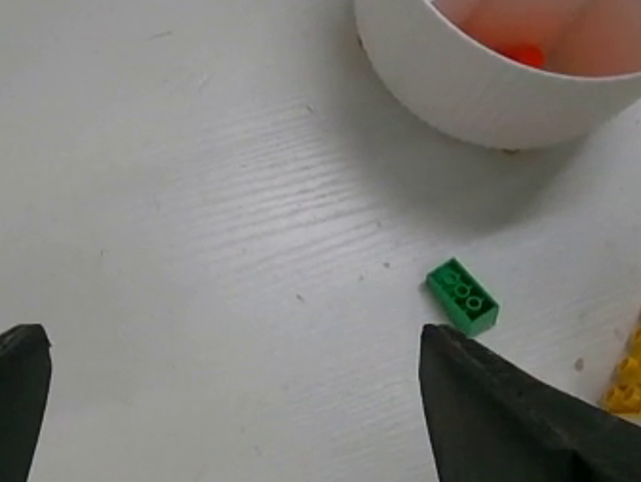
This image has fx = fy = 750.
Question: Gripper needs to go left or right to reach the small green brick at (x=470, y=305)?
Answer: Right.

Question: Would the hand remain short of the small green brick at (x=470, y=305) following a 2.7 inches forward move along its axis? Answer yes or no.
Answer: Yes.

